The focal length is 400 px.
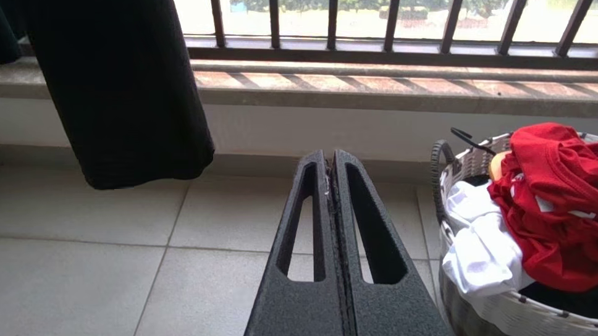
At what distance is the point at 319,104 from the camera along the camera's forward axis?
0.90 meters

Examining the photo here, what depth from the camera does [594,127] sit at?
888mm

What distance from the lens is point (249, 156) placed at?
102.9cm

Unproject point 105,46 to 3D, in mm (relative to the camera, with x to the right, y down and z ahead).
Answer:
(-147, -92, 303)

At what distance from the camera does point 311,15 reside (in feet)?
3.03

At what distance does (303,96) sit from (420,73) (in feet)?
0.89

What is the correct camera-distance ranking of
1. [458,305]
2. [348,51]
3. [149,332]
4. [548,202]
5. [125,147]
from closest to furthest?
[125,147] < [548,202] < [458,305] < [149,332] < [348,51]

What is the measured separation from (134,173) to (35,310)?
0.63 meters

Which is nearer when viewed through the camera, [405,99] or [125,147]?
[125,147]

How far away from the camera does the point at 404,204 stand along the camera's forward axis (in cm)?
101.4

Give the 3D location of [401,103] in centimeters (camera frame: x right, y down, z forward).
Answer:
(22.2, -14.0, 88.2)

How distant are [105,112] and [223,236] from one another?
637 mm

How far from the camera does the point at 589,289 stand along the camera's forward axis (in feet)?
1.64

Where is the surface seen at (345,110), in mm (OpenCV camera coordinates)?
(101, -129, 907)

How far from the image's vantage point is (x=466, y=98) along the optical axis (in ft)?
2.83

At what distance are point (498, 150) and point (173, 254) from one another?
0.69 metres

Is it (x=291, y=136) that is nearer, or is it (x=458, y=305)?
(x=458, y=305)

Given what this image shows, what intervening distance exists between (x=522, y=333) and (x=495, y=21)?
0.67m

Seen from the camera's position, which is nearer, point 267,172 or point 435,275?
point 435,275

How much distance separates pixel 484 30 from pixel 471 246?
0.60 metres

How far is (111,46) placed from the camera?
0.30 m

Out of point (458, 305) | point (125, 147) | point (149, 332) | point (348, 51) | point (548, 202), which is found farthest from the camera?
point (348, 51)

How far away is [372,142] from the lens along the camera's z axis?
966mm
